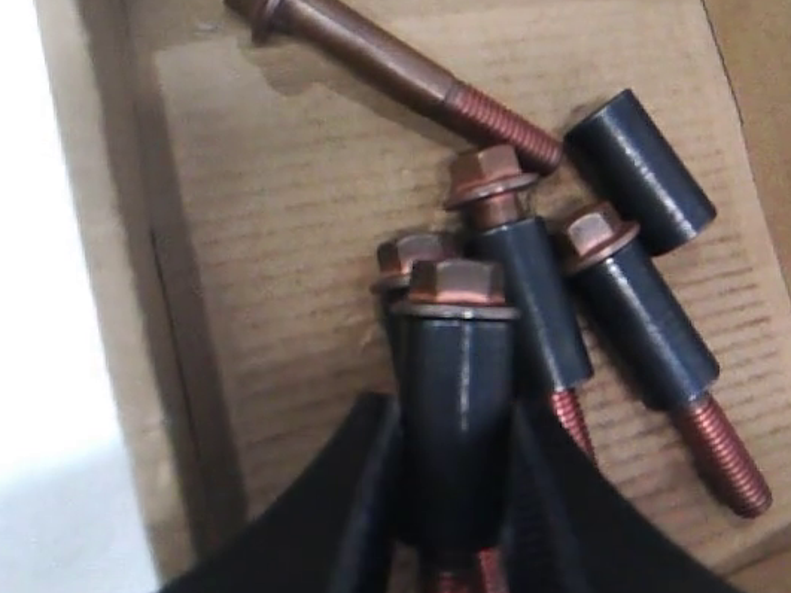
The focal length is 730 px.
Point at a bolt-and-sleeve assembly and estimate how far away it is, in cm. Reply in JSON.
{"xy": [459, 376], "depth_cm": 10.7}
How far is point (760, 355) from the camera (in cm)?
16.9
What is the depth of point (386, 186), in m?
0.144
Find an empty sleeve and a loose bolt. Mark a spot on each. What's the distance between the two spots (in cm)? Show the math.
Empty sleeve: pixel (647, 167), depth ≈ 14.6 cm
Loose bolt: pixel (373, 48), depth ≈ 13.7 cm
Offset in the image plane ≈ 5.7 cm
Depth offset = 14.6 - 13.7 = 0.9 cm
Straight-line distance = √(offset in the image plane² + depth offset²) = √(5.7² + 0.9²) = 5.8 cm
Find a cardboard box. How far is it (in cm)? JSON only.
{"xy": [773, 76], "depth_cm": 16.6}
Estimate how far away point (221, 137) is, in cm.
13.5
